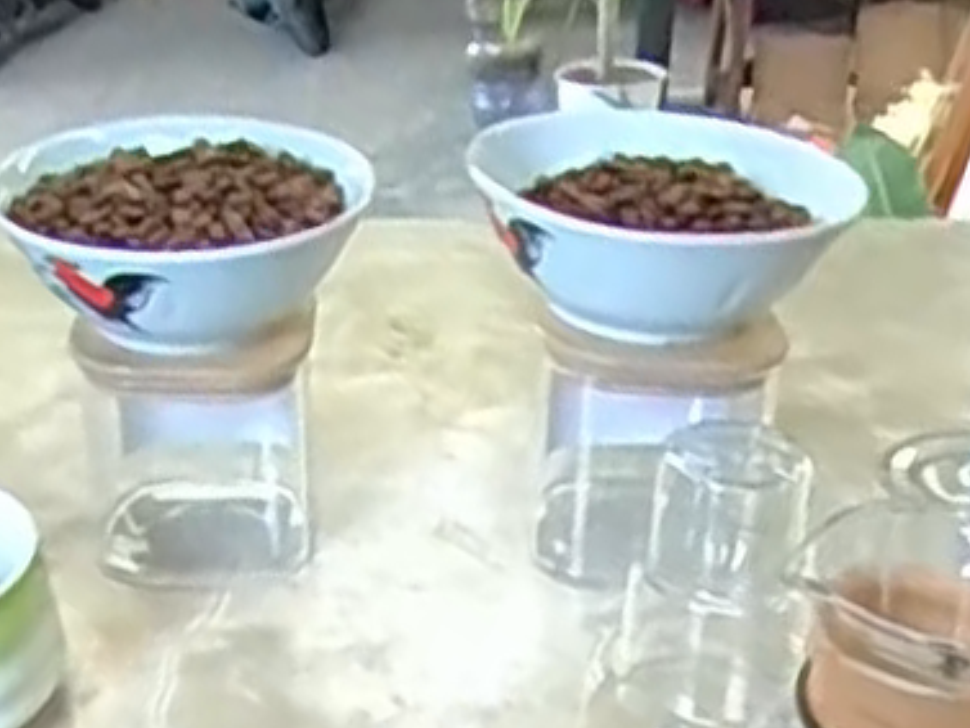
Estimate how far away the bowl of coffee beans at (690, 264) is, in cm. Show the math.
Edge pixels: (475, 189), (868, 189)
Real span ≈ 16.3 cm
Span in the image = 868 − 475 = 393 px
Focal length ≈ 1640 px
Depth = focal length × real span / span in the image = 1640 × 16.3 / 393 = 68.0 cm
